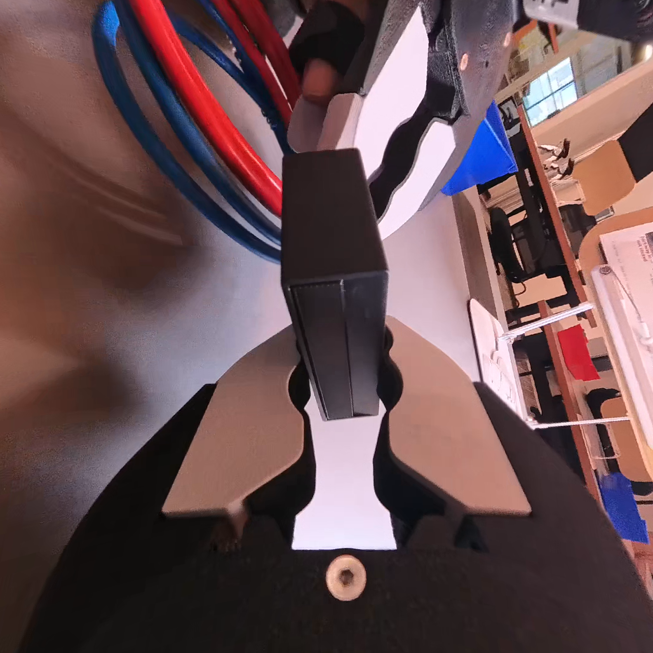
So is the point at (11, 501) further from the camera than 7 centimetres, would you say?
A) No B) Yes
B) Yes
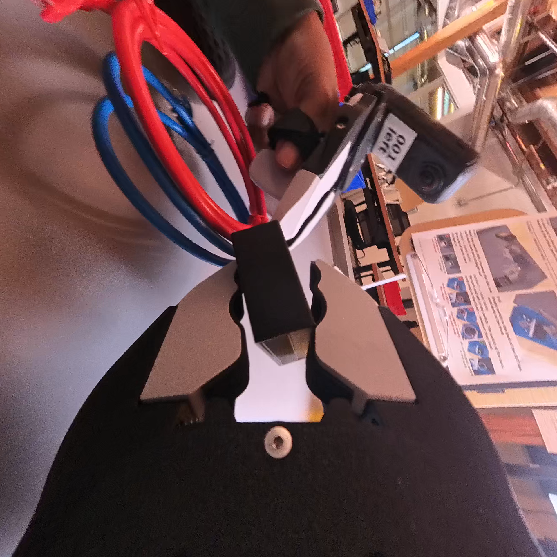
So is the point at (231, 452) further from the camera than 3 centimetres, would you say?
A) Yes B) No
A) Yes
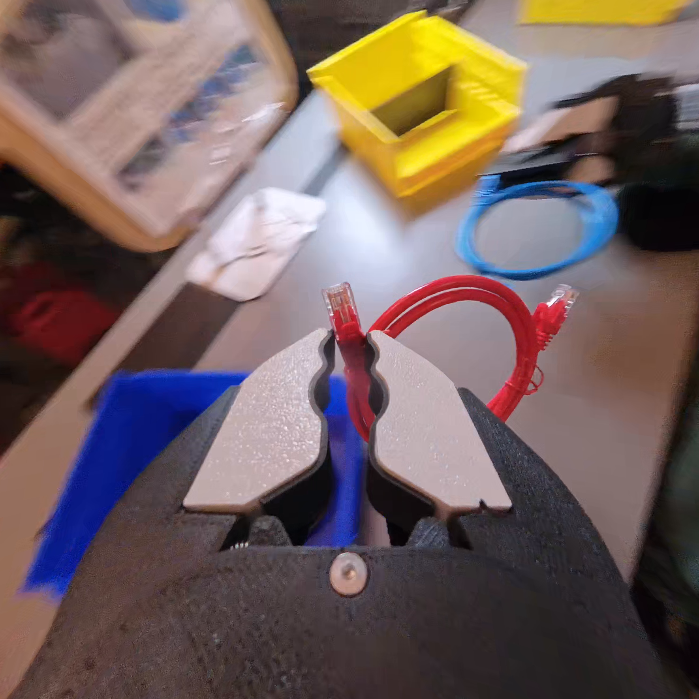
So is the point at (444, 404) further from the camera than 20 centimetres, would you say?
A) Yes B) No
B) No
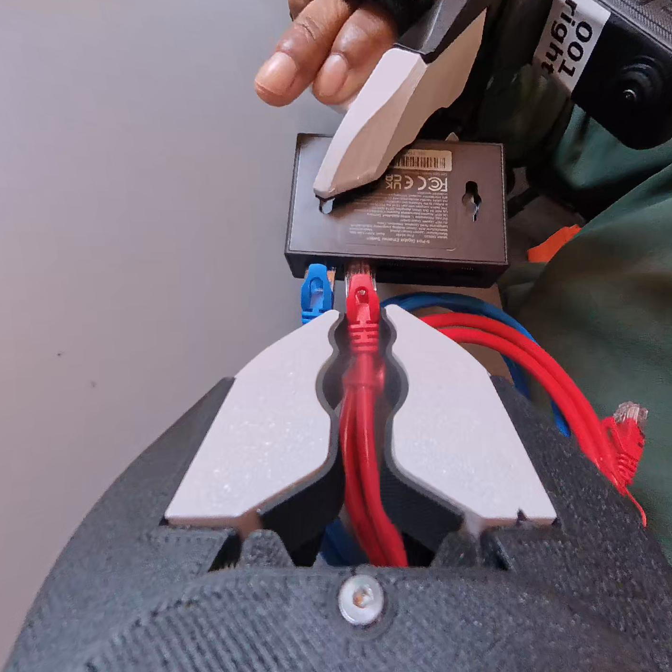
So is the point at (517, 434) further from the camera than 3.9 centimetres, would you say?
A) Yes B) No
A) Yes
